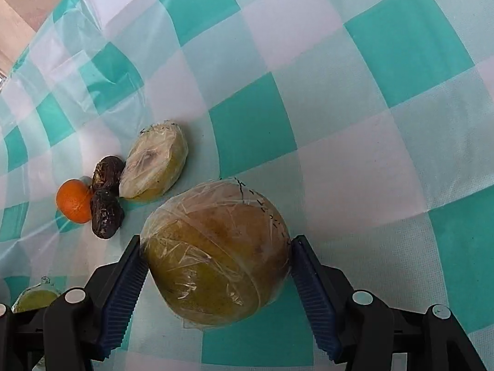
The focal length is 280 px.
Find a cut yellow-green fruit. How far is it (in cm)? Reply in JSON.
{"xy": [157, 157], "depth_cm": 19.3}
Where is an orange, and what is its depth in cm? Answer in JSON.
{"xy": [72, 196], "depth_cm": 23.7}
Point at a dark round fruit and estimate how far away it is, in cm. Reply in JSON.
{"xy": [108, 215], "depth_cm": 21.3}
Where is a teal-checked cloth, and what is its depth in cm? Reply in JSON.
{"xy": [367, 42], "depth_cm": 13.0}
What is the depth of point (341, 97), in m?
0.142
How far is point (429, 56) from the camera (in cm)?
10.6
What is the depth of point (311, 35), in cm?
15.3
